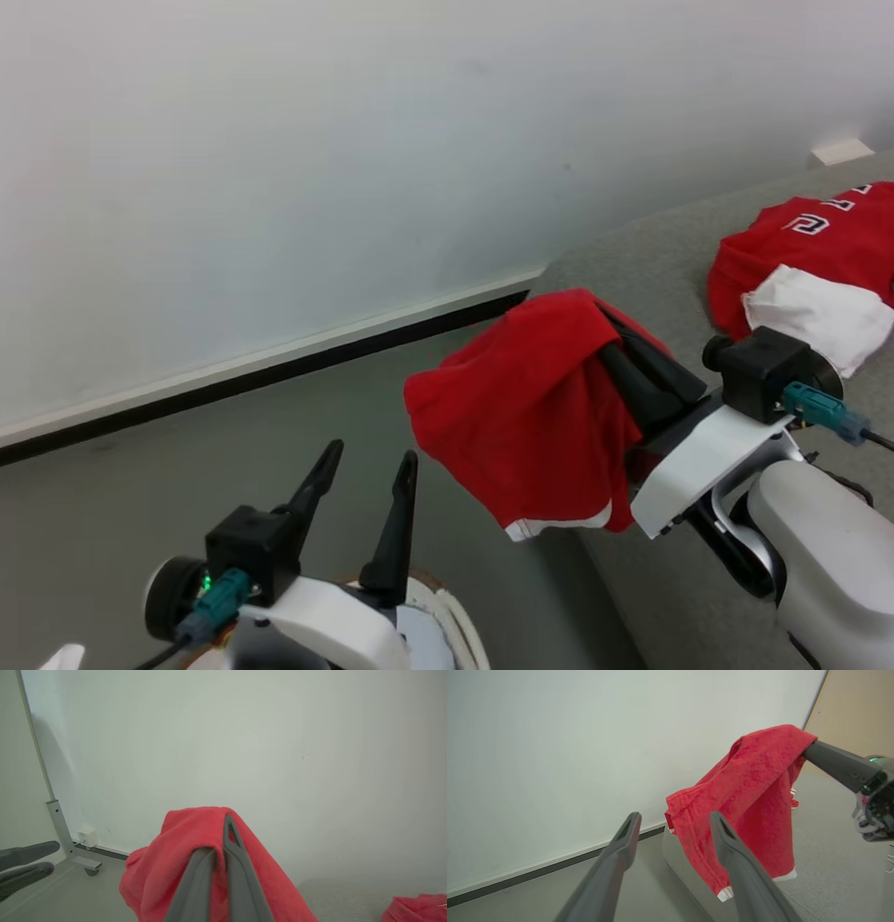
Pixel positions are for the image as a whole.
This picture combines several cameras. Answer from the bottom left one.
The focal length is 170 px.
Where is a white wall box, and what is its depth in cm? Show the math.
Pixel: (87, 837)
Endpoints: (84, 827), (90, 847)
Size in the image = √((90 - 84)² + (847 - 827)²) = 21 px
Physical size ≈ 11.4 cm
Depth = focal length · physical size / size in the image = 170 · 11.4 / 21 = 92.3 cm
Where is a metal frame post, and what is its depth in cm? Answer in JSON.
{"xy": [58, 823], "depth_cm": 73.9}
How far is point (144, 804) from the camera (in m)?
0.754
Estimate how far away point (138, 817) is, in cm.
79.3
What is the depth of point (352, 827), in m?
0.545
